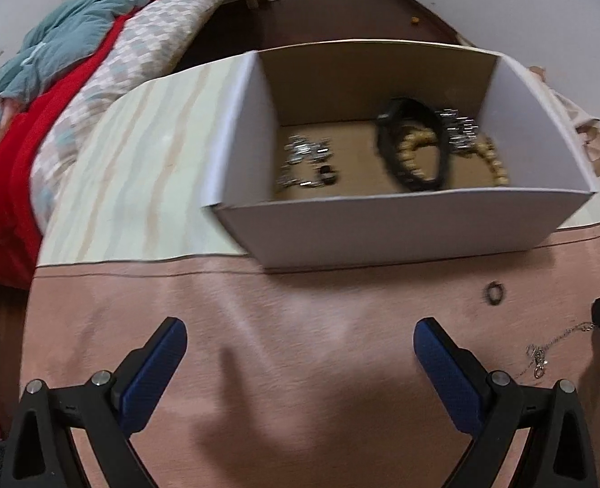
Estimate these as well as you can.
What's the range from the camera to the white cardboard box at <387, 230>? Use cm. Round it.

Approximately 11cm

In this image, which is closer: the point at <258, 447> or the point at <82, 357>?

The point at <258, 447>

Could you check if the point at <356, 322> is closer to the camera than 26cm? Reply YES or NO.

YES

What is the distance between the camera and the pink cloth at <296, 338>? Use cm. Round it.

Approximately 14cm

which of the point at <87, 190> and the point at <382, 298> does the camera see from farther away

The point at <87, 190>

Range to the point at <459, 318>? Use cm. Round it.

Approximately 13cm

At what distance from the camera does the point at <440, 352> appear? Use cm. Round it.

Approximately 8cm

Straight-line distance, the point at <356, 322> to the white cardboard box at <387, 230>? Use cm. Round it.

Approximately 5cm

